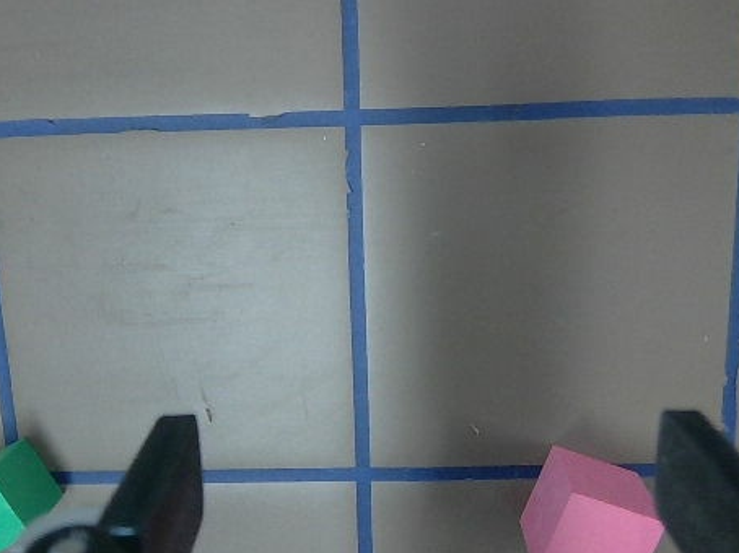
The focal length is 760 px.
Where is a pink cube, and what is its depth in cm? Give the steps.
Pixel: (593, 529)
Opposite edges: (527, 504), (655, 547)
Apparent size = √((655 − 527)² + (547 − 504)²) = 135 px
Real size ≈ 8.4 cm
Distance from the camera = focal length × real size / apparent size = 760 × 8.4 / 135 = 47.3 cm
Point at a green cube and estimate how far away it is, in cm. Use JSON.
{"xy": [7, 488], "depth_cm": 47.6}
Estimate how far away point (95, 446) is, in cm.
51.6
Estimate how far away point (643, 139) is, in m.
0.46
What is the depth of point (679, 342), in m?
0.48
